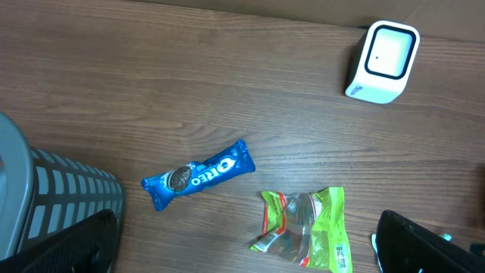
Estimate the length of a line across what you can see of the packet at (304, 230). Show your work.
Actual size ≈ 14.2 cm
Edges: (263, 230), (345, 230)
Size in the image = 345 - 263 = 82 px
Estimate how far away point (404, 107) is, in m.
0.482
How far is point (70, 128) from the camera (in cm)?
47.0
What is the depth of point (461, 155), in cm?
46.4
